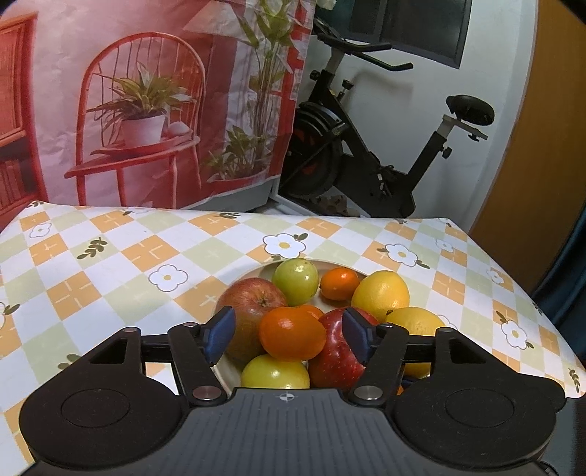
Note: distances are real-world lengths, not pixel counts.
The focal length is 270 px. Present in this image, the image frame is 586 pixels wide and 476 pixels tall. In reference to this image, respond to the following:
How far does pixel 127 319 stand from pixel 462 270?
47.2cm

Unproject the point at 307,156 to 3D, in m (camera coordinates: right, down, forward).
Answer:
(0.101, -0.441, 1.283)

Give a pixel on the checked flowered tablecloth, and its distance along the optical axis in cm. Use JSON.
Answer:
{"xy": [110, 263], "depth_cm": 27.4}

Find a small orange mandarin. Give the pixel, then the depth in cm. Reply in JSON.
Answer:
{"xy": [292, 333], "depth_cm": 15.8}

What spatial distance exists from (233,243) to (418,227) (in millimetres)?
358

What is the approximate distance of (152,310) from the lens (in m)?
0.238

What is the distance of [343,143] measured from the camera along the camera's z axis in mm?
1224

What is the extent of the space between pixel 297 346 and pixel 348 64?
153.2cm

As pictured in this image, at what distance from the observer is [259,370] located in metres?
0.165

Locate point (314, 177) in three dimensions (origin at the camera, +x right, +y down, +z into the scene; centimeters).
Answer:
(13.6, -34.9, 133.2)

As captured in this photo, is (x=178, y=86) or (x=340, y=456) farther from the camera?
(x=178, y=86)

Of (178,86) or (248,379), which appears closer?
(248,379)

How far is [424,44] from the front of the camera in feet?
3.332

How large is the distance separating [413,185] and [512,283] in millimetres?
766

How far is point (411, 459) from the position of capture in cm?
3.6

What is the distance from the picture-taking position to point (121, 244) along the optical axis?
304 mm

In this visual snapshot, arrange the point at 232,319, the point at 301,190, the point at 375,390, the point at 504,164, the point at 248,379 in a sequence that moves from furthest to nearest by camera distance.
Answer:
1. the point at 301,190
2. the point at 504,164
3. the point at 248,379
4. the point at 232,319
5. the point at 375,390

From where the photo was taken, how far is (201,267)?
0.986 feet

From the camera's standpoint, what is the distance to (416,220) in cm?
52.3
